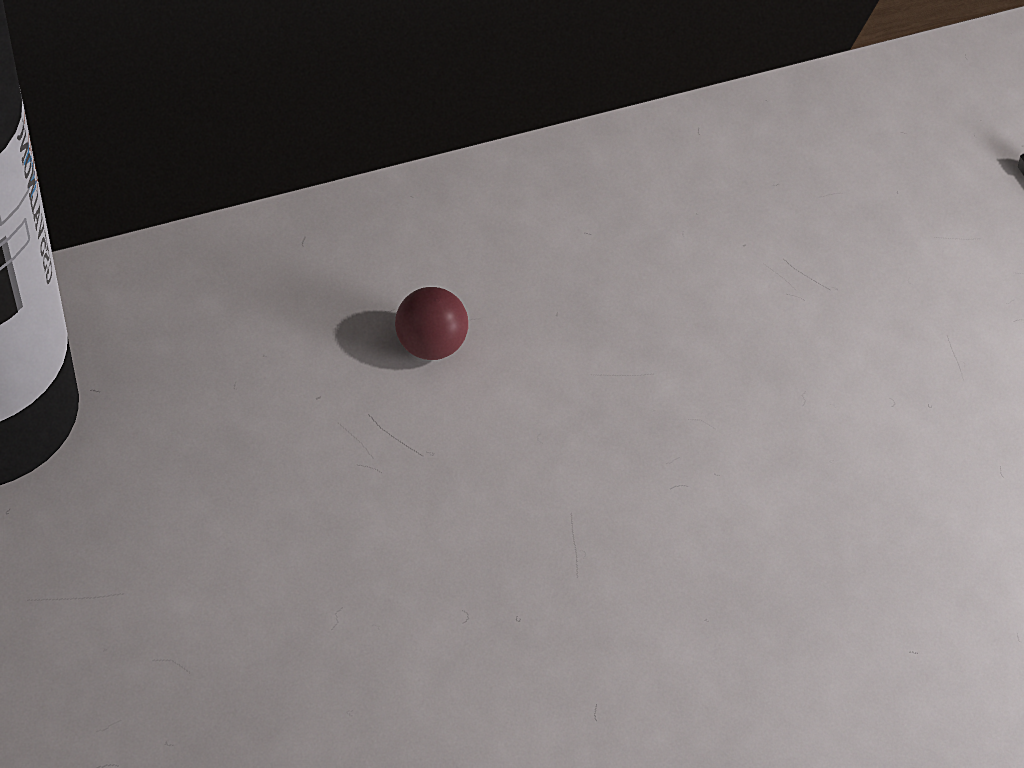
Operator: Depth of the spot at (26, 222) from the viewer, in cm?
Robot: Close to 31.0 cm.
Operator: Depth of the ball at (431, 323) from the viewer, in cm?
Robot: Close to 43.8 cm.
Operator: Depth of the spot at (417, 333) from the viewer, in cm?
Robot: Close to 44.0 cm.
Operator: Depth of the spot at (876, 327) from the viewer, in cm?
Robot: Close to 54.1 cm.
